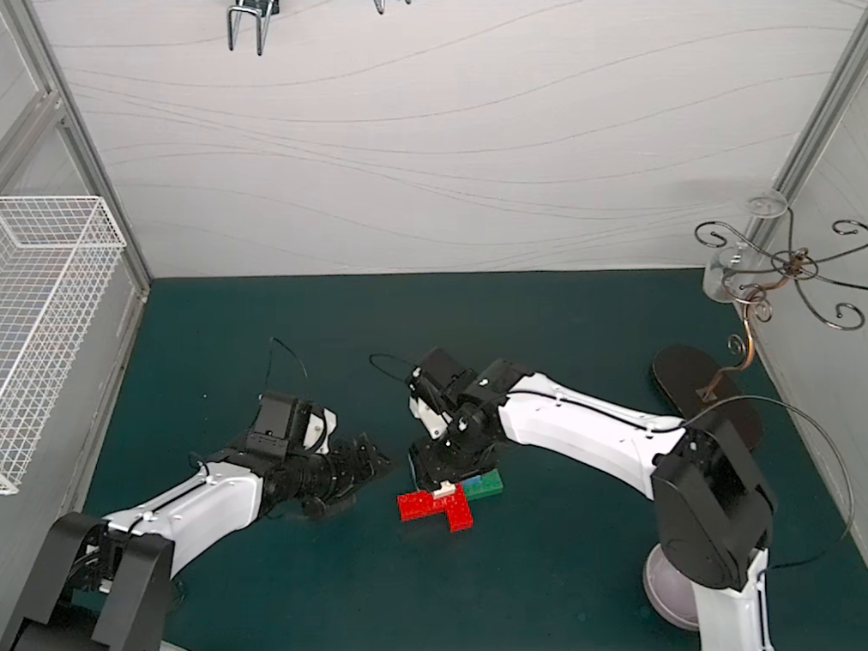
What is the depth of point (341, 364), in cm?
83.6
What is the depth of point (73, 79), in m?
0.947
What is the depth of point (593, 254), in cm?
125.3
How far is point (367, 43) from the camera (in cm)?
91.9
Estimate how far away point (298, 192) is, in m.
1.105
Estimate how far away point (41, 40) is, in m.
0.889
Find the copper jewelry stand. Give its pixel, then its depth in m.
(714, 400), 1.041 m
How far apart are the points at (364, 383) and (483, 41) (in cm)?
52.5
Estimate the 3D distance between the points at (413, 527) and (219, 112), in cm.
70.8
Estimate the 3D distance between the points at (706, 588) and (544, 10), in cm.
75.9
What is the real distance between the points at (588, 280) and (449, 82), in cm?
47.9
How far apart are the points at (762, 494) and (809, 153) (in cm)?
74.0
